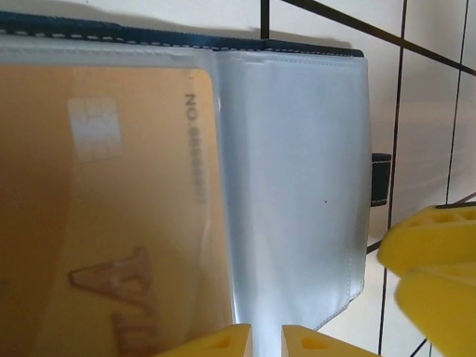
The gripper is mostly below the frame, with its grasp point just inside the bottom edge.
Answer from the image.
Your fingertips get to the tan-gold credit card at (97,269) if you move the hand three centimetres left, three centimetres up and one centimetre back.
